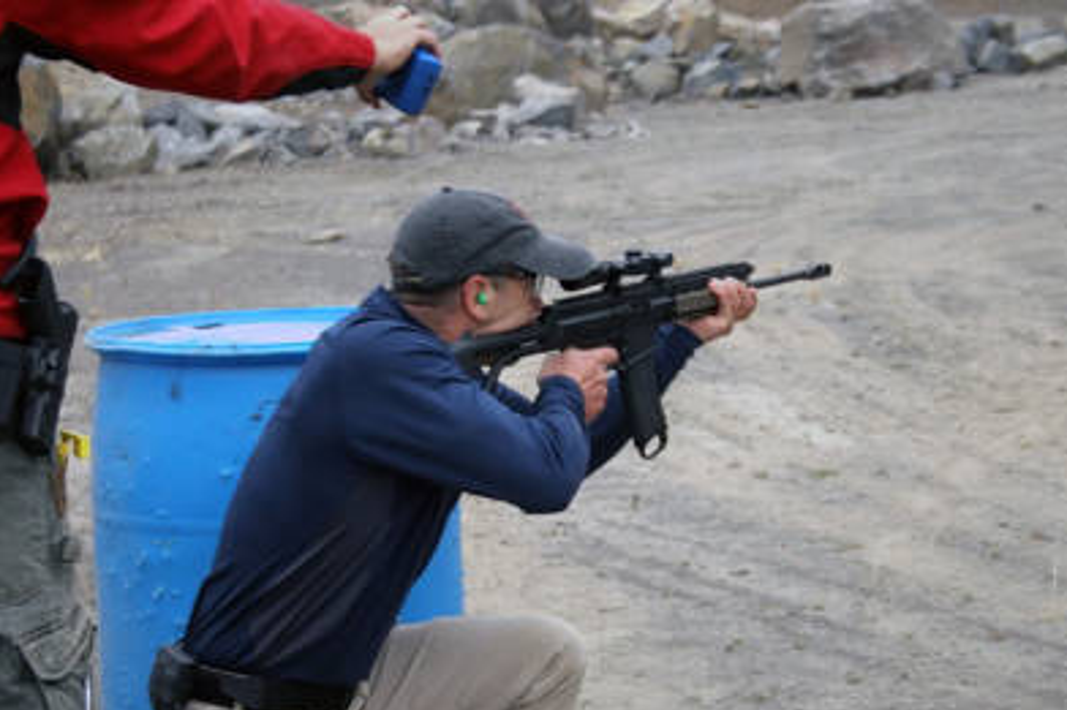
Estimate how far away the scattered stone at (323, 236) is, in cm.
1242.2
